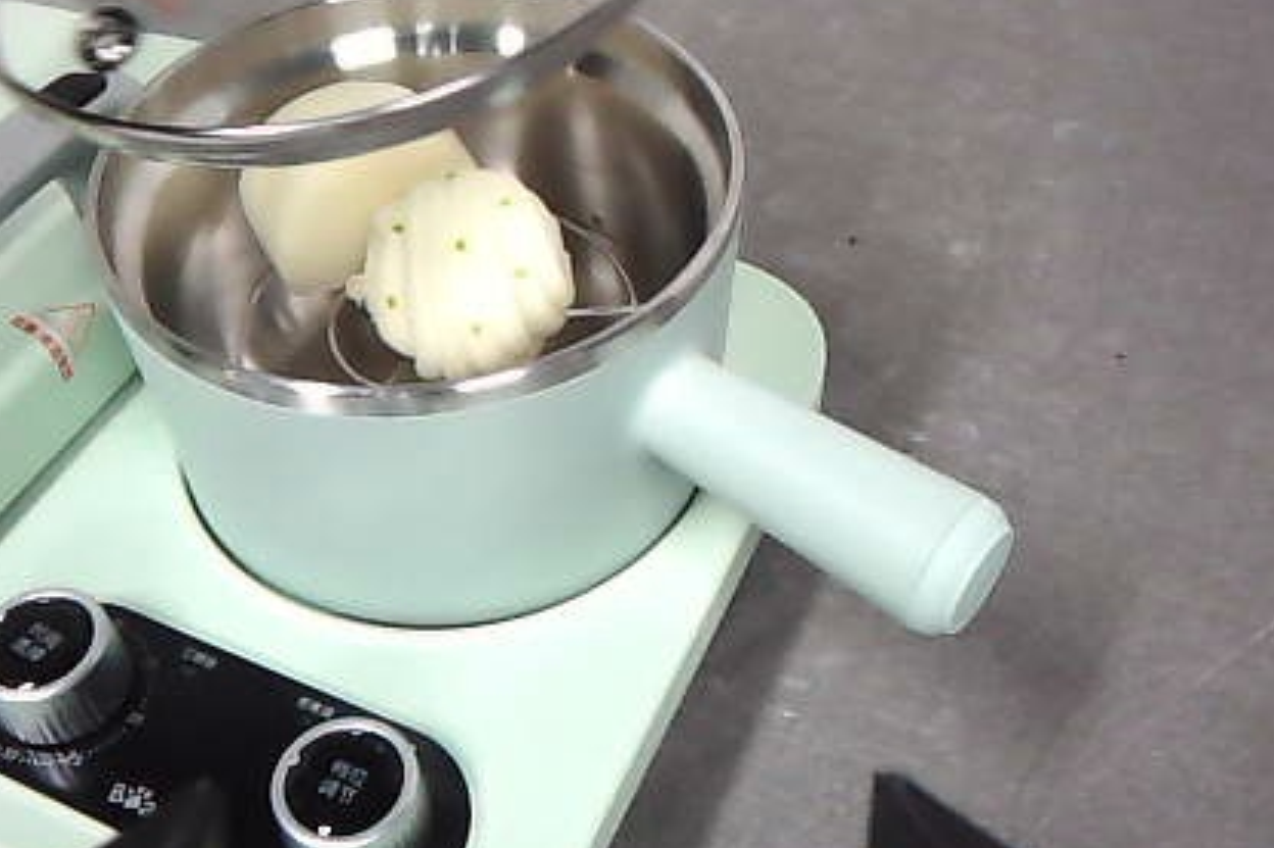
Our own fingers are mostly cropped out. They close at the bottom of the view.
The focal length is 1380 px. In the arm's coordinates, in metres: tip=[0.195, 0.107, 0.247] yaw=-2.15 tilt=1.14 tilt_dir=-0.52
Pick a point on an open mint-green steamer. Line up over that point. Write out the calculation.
Open mint-green steamer: at (454, 482)
Going straight down, the gripper lands: below the image
Offset right in the image ≈ -0.032 m
Offset up in the image ≈ 0.150 m
Image right, in the arm's axes = (cos(yaw), sin(yaw)) = (cos(-2.15), sin(-2.15)) = (-0.547, -0.837)
Image up, in the arm's axes = (-sin(yaw), cos(yaw)) = (0.837, -0.547)
Move = offset right * image right + offset up * image up = -0.032 * (-0.547, -0.837) + 0.150 * (0.837, -0.547) = (0.143, -0.055) m
Goal = tip + move = (0.195, 0.107) + (0.143, -0.055) = (0.338, 0.052) m
Distance to move = sqrt(0.143^2 + (-0.055)^2) = 0.153 m
Lined up before moving (within 0.02 m)? 0.153 >= 0.02, so no
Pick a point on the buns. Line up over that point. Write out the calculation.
Buns: at (399, 243)
Going straight down, the gripper lands: below the image
Offset right in the image ≈ -0.047 m
Offset up in the image ≈ 0.219 m
Image right, in the arm's axes = (cos(yaw), sin(yaw)) = (cos(-2.15), sin(-2.15)) = (-0.547, -0.837)
Image up, in the arm's axes = (-sin(yaw), cos(yaw)) = (0.837, -0.547)
Move = offset right * image right + offset up * image up = -0.047 * (-0.547, -0.837) + 0.219 * (0.837, -0.547) = (0.209, -0.080) m
Goal = tip + move = (0.195, 0.107) + (0.209, -0.080) = (0.404, 0.027) m
Distance to move = sqrt(0.209^2 + (-0.080)^2) = 0.224 m
Lined up before moving (within 0.02 m)? 0.224 >= 0.02, so no
